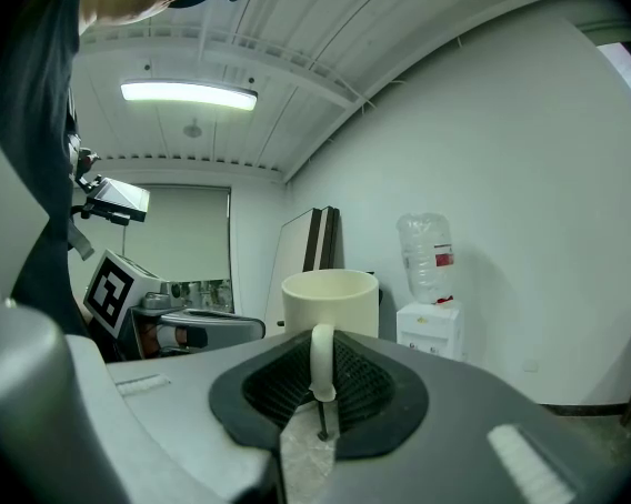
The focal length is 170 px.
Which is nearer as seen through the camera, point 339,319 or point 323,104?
point 339,319

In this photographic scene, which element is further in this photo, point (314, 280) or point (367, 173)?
point (367, 173)

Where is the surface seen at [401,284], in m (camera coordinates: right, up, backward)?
(0.677, -0.262, -1.215)

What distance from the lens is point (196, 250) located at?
7.273 feet

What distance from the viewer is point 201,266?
224.5cm

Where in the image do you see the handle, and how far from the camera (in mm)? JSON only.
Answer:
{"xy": [321, 361], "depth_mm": 94}

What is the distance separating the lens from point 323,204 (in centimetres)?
207.0

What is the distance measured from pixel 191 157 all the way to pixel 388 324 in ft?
10.715

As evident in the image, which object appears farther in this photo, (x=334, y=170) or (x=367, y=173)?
(x=334, y=170)

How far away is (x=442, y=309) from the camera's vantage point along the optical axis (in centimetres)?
62.7

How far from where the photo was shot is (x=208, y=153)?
6.610ft

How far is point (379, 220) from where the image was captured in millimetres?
1388

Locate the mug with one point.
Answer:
(329, 299)

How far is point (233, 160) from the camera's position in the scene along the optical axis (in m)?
2.304

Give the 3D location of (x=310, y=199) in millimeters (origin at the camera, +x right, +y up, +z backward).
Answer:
(-76, 751, -2323)

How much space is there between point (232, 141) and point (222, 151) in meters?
0.272

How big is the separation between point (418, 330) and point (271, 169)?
3036 millimetres

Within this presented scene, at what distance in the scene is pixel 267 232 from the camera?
8.756ft

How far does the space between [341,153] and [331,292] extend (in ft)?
6.680
